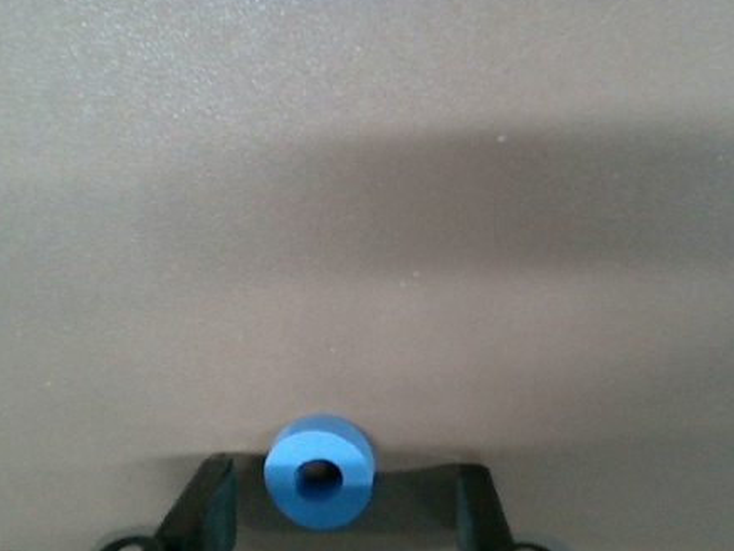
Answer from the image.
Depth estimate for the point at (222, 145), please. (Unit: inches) 5.6
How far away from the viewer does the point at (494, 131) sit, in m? 0.136
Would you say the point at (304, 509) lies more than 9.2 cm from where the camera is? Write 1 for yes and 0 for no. 1
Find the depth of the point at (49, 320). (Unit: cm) 15.5
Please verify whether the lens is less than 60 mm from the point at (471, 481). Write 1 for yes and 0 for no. 0
